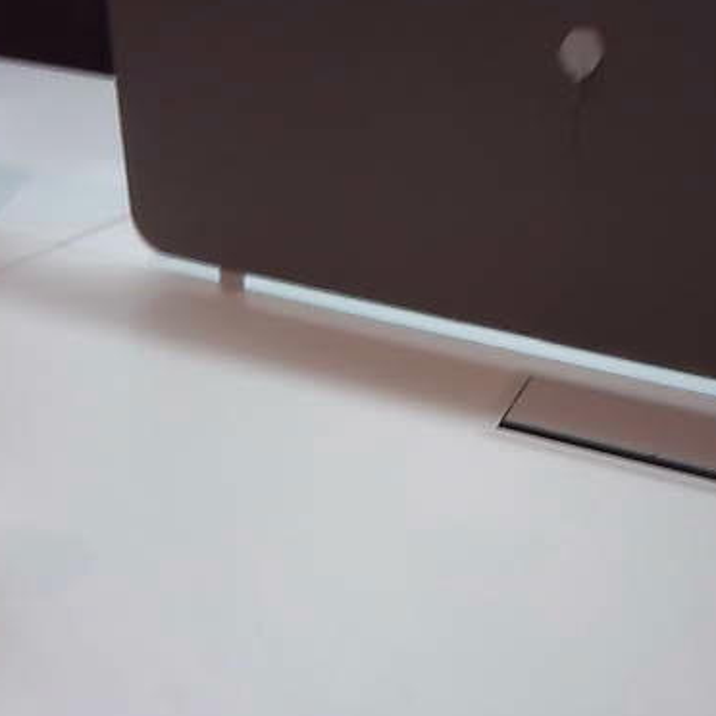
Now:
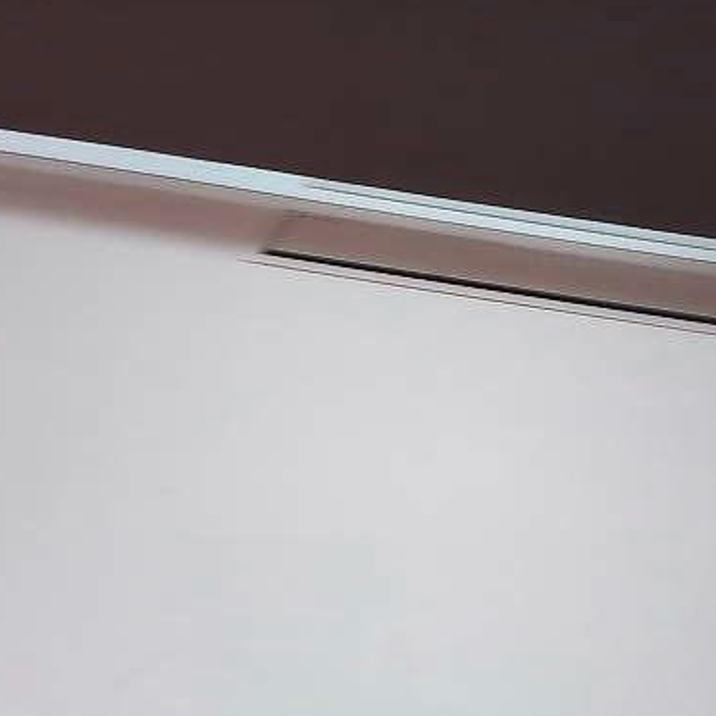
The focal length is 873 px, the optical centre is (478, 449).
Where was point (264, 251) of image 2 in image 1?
[501, 424]
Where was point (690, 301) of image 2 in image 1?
out of view
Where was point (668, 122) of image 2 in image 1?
out of view
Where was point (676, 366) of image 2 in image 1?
out of view
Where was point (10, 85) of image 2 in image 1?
[307, 254]
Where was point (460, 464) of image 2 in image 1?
[668, 691]
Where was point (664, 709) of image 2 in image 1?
out of view
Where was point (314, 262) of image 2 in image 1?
[547, 438]
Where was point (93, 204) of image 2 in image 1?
[365, 365]
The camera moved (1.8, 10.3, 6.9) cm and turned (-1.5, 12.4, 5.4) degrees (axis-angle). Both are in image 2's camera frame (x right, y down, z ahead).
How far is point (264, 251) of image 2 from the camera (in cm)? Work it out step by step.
In image 1: (501, 424)
Lens distortion: small
Without the rotation = (501, 424) rotated by (1.5, -12.4, -5.4) degrees = (307, 407)
Shift in y = 407 - 251 = 156 px
Pixels from centre = 407 - 449 = -42 px
Depth = (focal length · move down - pixels from centre · move ahead) / shift = (873 · 10.3 - (-42) · 6.9) / 156 = (8991.9 - (-289.8)) / 156 = 9281.7 / 156 = 59.5 cm
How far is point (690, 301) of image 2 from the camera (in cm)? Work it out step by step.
In image 1: out of view, so can't triangulate
Depth ≈ 62.4 cm
